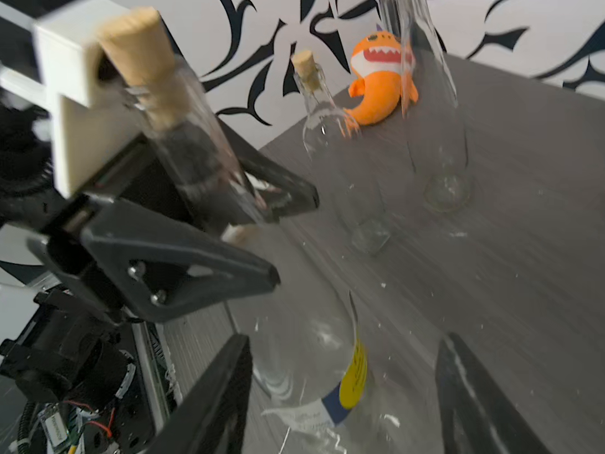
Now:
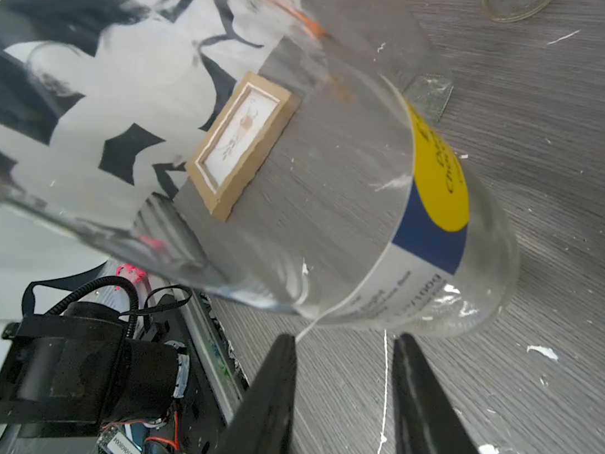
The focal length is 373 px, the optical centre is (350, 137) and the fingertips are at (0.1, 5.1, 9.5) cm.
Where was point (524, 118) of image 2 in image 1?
[422, 274]
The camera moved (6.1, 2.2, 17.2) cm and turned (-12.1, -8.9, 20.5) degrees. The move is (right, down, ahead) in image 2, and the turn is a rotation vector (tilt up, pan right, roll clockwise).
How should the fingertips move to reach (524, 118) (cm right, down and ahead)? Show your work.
In image 1: (422, 274)
Lens distortion: small, but non-square pixels can throw off triangulation
Depth ≈ 28.1 cm
Right of the camera ≈ 13.2 cm
Down from the camera ≈ -1.3 cm
From the fingertips = (right, down, depth) - fingertips = (13.2, -1.3, 28.1) - (0.1, 5.1, 9.5) = (13.1, -6.4, 18.6) cm
Is that point where the fingertips would close? no
